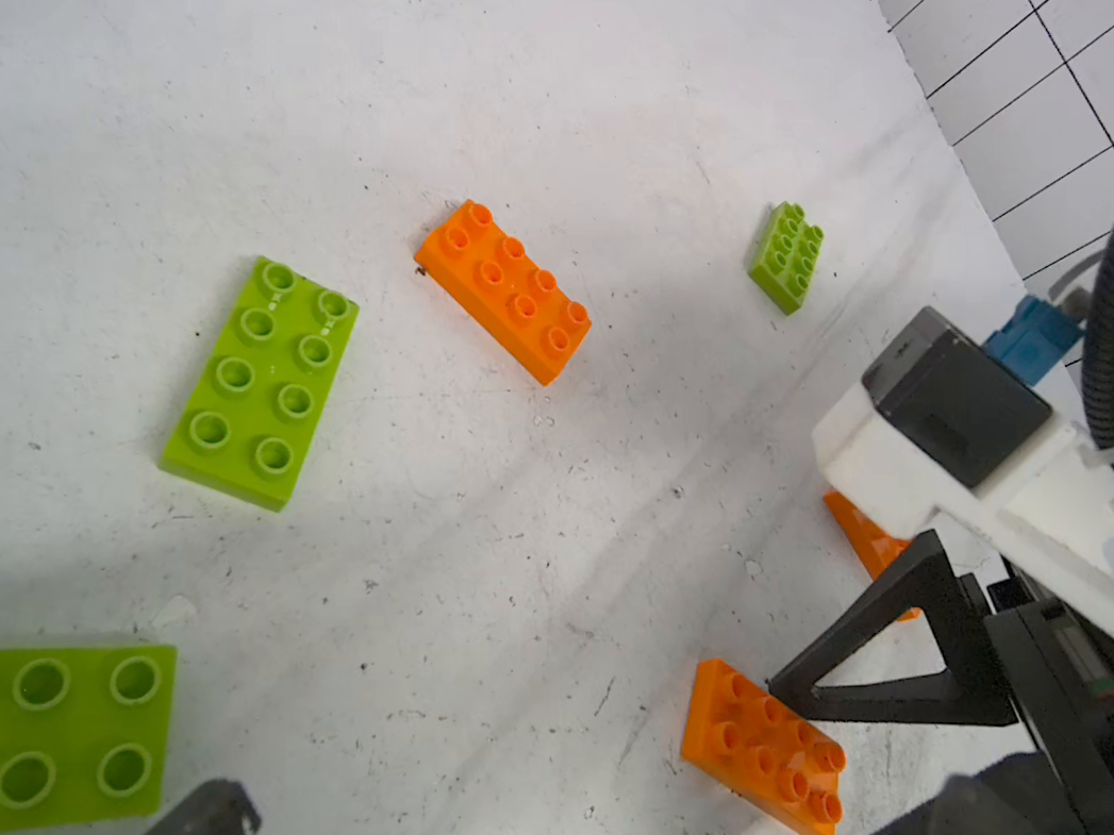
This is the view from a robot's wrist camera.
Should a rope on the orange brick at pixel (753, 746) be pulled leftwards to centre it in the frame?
Yes
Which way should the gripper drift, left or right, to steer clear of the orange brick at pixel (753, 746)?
Left
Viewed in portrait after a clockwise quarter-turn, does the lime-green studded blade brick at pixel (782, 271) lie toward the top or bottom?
Bottom
